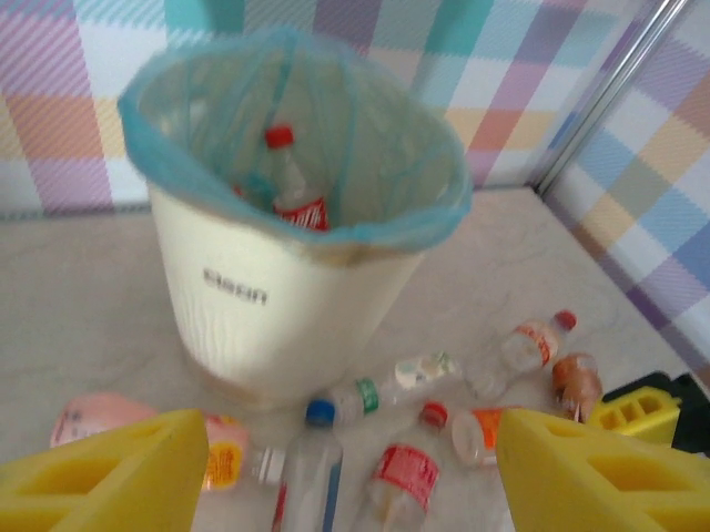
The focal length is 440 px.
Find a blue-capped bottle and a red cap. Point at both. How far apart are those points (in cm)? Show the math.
Blue-capped bottle: pixel (306, 499), depth ≈ 40.1 cm
Red cap: pixel (280, 135), depth ≈ 46.6 cm
Gap in the image plane ≈ 35.8 cm
Depth gap = 46.6 - 40.1 = 6.5 cm
Total distance = √(gap in the image plane² + depth gap²) = √(35.8² + 6.5²) = 36.4 cm
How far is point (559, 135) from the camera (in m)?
0.90
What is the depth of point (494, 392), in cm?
52.5
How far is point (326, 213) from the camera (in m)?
0.52
